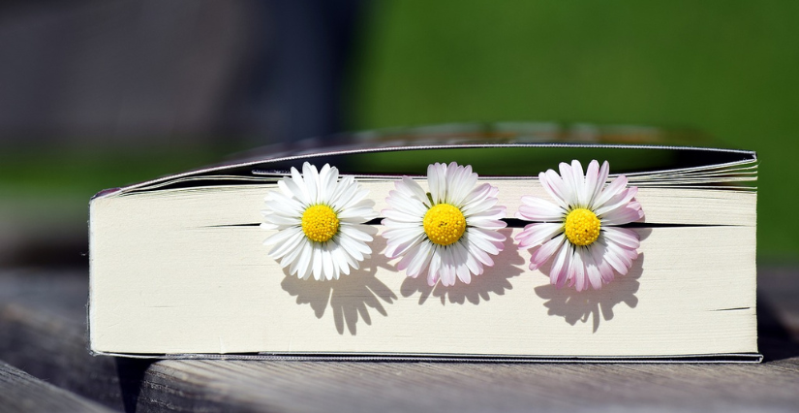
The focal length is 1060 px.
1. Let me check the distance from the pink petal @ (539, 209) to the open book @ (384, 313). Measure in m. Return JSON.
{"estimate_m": 0.036}
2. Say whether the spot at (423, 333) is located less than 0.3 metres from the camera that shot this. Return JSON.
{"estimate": true}
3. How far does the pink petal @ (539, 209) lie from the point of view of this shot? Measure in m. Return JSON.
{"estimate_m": 0.202}
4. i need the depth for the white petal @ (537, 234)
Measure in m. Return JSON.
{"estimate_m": 0.201}
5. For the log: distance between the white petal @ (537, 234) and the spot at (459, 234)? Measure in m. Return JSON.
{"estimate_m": 0.015}
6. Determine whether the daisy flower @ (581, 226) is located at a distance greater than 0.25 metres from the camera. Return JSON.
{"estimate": false}
